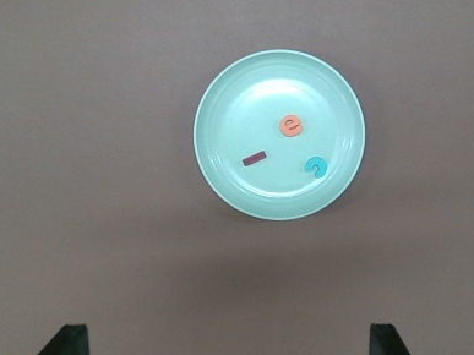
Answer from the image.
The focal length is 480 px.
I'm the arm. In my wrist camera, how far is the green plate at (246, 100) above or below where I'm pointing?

Around 9.0 cm up, I think.

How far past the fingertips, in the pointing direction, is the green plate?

Approx. 40.8 cm.

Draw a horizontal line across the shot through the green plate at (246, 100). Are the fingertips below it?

Yes.

